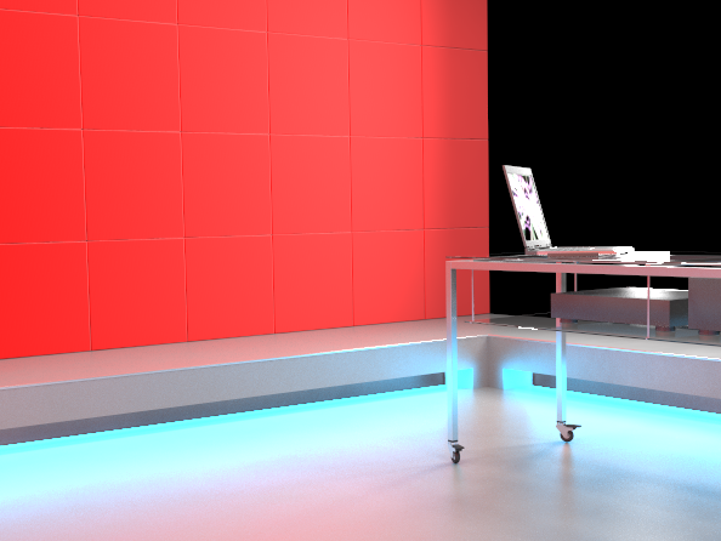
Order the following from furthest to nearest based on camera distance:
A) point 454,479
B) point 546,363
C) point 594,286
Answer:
point 594,286 → point 546,363 → point 454,479

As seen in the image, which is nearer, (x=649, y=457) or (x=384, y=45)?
(x=649, y=457)

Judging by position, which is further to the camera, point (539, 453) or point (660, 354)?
point (660, 354)

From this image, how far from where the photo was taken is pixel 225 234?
5218 millimetres

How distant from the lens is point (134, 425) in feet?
14.1

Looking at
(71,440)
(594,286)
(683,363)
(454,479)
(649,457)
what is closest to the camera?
(454,479)

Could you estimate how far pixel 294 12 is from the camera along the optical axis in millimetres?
5433

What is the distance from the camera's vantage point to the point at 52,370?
417 centimetres

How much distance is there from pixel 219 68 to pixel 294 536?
2.96 metres

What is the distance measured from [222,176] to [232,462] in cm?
194

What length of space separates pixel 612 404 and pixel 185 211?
6.96ft

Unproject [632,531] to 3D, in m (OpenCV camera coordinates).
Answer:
(0.70, 0.68, 2.83)

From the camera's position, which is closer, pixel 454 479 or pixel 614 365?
pixel 454 479

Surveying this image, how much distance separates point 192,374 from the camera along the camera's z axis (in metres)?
4.22

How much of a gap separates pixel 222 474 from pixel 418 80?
122 inches

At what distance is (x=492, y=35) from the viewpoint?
6.22 meters

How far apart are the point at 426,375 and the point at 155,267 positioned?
4.60 feet

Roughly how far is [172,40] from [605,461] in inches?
109

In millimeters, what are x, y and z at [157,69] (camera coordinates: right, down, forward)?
(-944, -934, 4971)

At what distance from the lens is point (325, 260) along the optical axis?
5.59 meters

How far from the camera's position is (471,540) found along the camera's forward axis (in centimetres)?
275

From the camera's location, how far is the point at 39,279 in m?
4.64

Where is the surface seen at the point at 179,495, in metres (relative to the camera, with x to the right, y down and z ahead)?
(-0.55, 0.68, 3.20)
